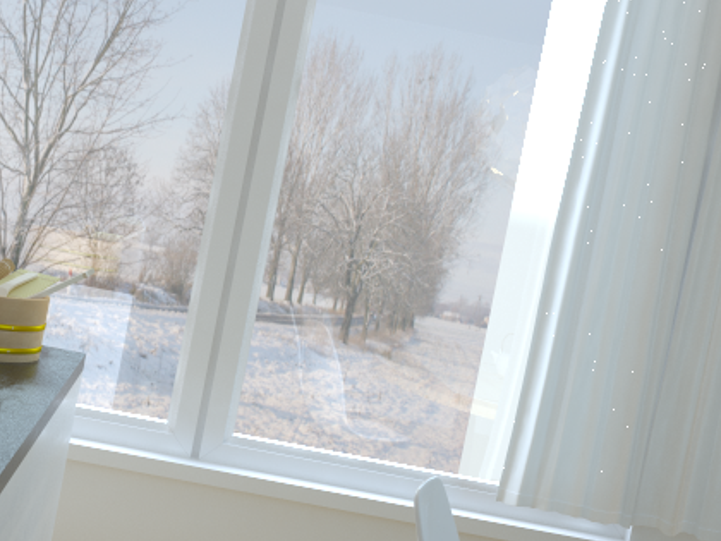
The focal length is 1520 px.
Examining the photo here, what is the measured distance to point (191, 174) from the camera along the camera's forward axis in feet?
15.3

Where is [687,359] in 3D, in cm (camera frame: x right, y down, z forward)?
(98, 27, 468)

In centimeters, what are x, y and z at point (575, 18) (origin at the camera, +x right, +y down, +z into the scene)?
(66, -78, 475)

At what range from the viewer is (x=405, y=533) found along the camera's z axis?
15.4ft

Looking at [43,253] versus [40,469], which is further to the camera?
[43,253]

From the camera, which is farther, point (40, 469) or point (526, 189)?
point (526, 189)

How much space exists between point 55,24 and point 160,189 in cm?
60

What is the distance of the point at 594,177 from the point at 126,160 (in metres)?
1.42

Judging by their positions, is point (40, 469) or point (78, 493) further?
point (78, 493)

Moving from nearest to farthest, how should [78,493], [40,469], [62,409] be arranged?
[40,469]
[62,409]
[78,493]

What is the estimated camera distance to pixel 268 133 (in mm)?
4644

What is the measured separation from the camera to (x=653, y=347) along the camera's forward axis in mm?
4628

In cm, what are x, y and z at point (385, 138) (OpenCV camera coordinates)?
(7, -41, 471)

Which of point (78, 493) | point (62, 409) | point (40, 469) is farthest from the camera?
point (78, 493)

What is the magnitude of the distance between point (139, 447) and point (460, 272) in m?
1.13

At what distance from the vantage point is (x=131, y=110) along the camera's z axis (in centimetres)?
463

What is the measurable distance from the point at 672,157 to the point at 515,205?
0.49m

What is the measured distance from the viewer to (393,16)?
469 centimetres

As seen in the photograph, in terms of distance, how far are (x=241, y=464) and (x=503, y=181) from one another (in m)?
1.20

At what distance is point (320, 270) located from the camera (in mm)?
4721

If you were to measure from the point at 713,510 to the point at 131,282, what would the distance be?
1900 millimetres

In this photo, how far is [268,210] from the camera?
15.3ft

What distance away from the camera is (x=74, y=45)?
460 cm
